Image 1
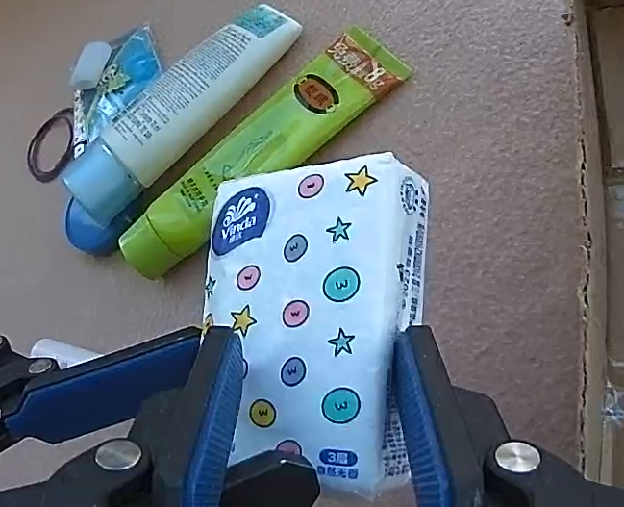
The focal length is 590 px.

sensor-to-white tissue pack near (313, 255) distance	13 centimeters
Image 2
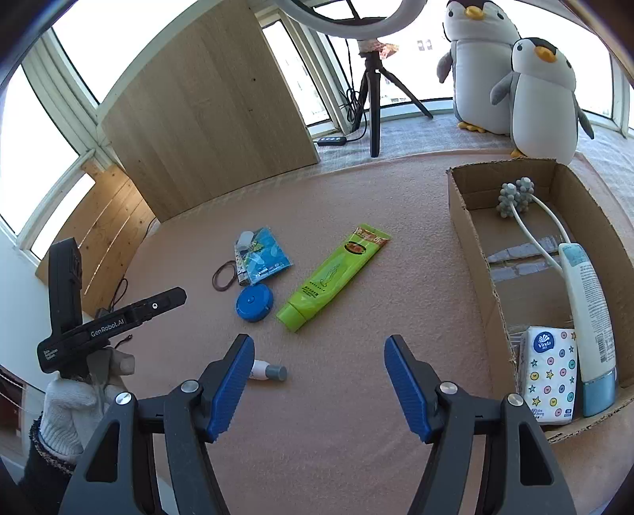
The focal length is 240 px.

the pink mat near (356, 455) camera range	16 centimeters
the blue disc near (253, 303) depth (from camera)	29 centimeters
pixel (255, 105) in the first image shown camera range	29 centimeters
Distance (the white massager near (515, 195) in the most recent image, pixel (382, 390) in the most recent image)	23 centimeters
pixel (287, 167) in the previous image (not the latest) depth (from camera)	26 centimeters
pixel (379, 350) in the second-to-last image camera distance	12 centimeters
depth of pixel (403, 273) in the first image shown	13 centimeters
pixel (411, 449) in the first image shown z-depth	10 centimeters
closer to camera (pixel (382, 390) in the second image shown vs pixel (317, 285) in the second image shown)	pixel (382, 390) in the second image shown
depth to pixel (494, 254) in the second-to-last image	21 centimeters
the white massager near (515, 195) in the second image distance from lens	18 centimeters
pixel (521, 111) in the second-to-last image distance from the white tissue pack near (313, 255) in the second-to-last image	14 centimeters
